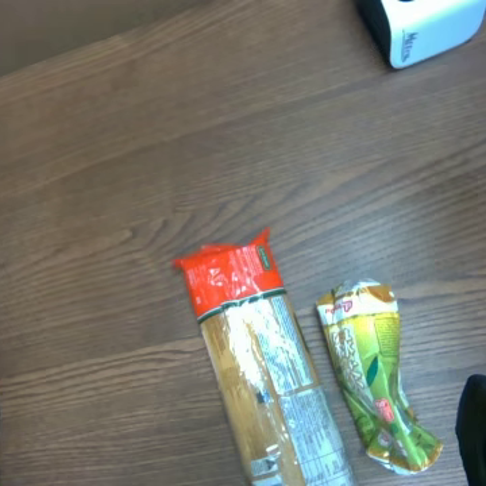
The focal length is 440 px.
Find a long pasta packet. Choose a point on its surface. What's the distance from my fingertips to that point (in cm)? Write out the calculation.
Where the fingertips would meet: pixel (216, 399), depth ≈ 9.5 cm
Long pasta packet: pixel (282, 424), depth ≈ 33.5 cm
Ahead = object depth − fingertip depth = 33.5 − 9.5 = 24.0 cm
Right of the fingertips ≈ 4.8 cm
Down from the fingertips ≈ 10.4 cm
Total distance = √(ahead² + right² + down²) = √(24.0² + 4.8² + 10.4²) = 26.6 cm
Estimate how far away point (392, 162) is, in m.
0.414
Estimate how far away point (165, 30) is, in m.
0.523
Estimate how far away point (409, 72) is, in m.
0.436
